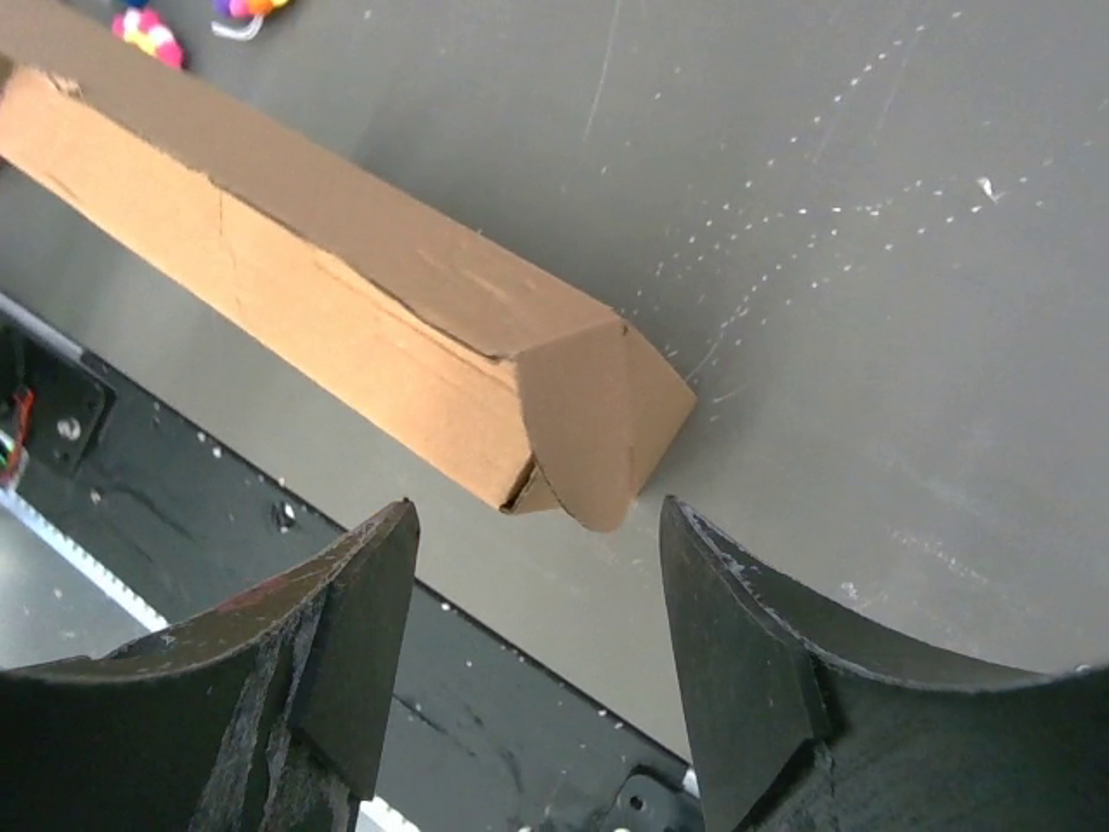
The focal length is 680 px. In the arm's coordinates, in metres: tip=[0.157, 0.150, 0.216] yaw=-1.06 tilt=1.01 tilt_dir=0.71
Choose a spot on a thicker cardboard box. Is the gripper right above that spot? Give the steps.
Thicker cardboard box: at (551, 441)
Where the gripper would land: (665, 504)
Error right in the image ~ 0.007 m, ignoring height (the point only appears left of the landing spot because of the viewpoint)
Error up in the image ~ 0.016 m
Image right, in the arm's axes = (cos(yaw), sin(yaw)) = (cos(-1.06), sin(-1.06)) = (0.489, -0.872)
Image up, in the arm's axes = (-sin(yaw), cos(yaw)) = (0.872, 0.489)
Move = error right * image right + error up * image up = 0.007 * (0.489, -0.872) + 0.016 * (0.872, 0.489) = (0.017, 0.002) m
Goal = tip + move = (0.157, 0.150) + (0.017, 0.002) = (0.174, 0.152) m
Distance to move = sqrt(0.017**2 + 0.002**2) = 0.017 m
Lined up (within 0.02 m)? 0.017 < 0.02, so yes
